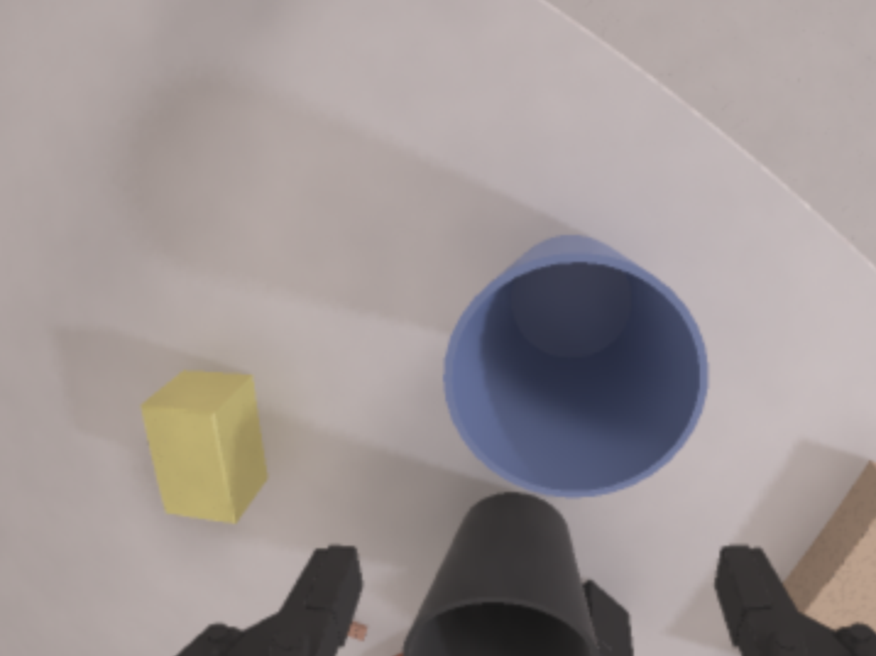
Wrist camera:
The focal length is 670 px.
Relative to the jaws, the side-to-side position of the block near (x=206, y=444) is 16.4 cm left.
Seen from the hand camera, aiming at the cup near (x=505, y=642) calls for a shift down.
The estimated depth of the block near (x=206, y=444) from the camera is 30.7 cm.
